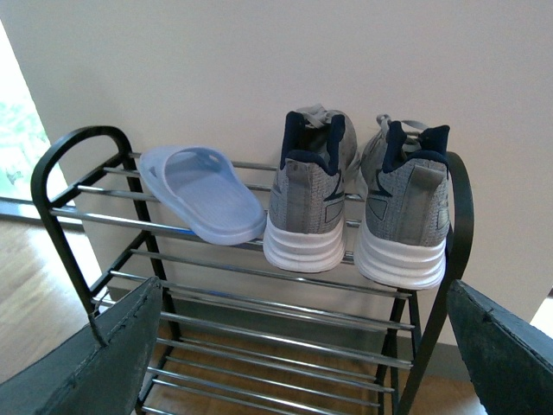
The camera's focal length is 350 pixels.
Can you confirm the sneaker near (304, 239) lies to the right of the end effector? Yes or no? Yes.
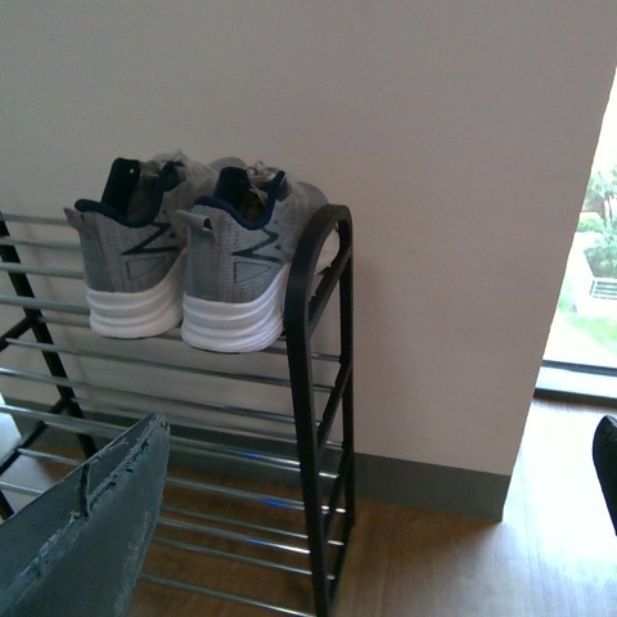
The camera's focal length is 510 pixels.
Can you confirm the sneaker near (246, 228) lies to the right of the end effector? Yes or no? No.
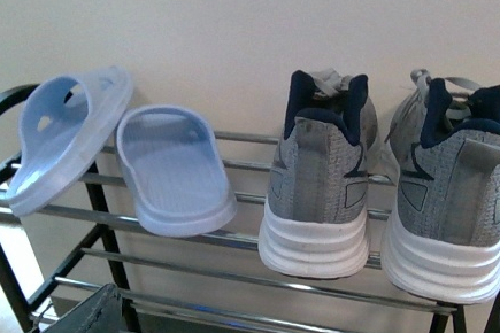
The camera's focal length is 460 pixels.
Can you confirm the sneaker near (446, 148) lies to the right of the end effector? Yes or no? Yes.
